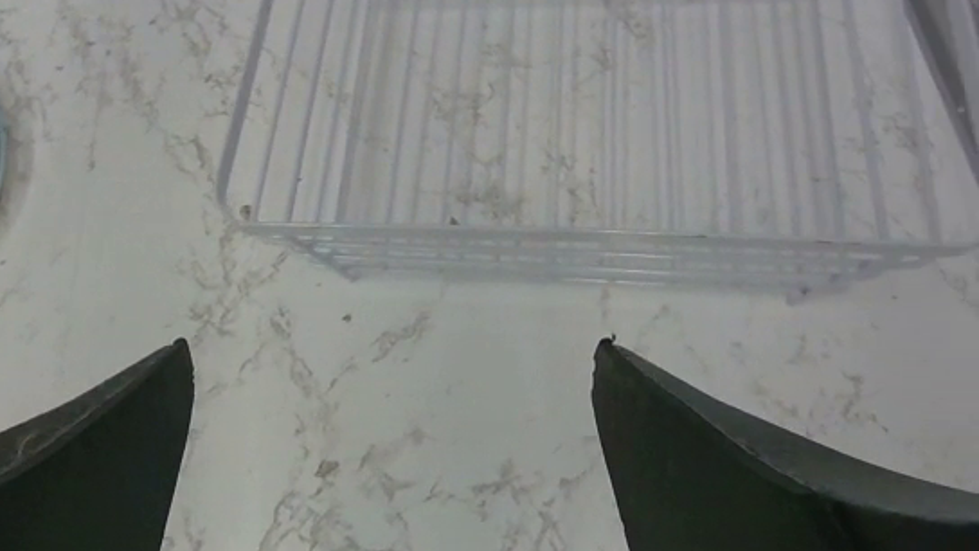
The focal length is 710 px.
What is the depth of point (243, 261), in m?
0.421
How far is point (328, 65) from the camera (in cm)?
46.8
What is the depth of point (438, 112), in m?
0.439
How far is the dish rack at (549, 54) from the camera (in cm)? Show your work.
True span ≈ 41.6 cm
Edges: (247, 63), (927, 63)
Apparent span = 927 - 247 = 680 px
Distance from the camera = focal length * true span / apparent span = 710 * 41.6 / 680 = 43.4 cm
